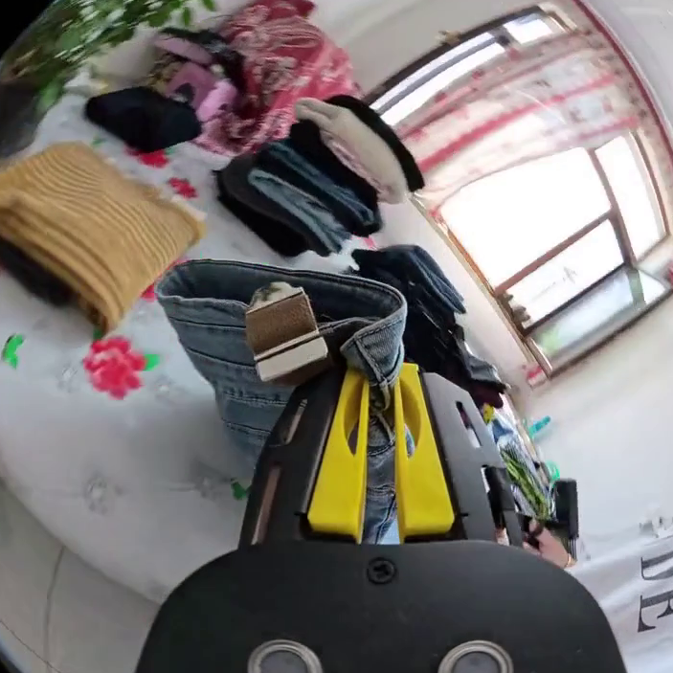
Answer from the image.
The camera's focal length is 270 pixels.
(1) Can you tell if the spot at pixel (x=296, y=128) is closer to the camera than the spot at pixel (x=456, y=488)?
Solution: Nope
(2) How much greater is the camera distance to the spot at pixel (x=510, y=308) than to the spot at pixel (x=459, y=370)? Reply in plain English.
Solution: Compared with the spot at pixel (x=459, y=370), the spot at pixel (x=510, y=308) is farther from the lens by 128.1 centimetres.
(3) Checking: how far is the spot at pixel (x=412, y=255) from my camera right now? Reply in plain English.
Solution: The photo places the spot at pixel (x=412, y=255) at a depth of 89.0 centimetres.
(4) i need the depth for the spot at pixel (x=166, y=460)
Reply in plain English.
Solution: In this image, the depth of the spot at pixel (x=166, y=460) is roughly 30.6 centimetres.
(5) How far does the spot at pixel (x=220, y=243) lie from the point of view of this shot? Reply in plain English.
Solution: Measured from the camera, the spot at pixel (x=220, y=243) is 66.7 centimetres away.
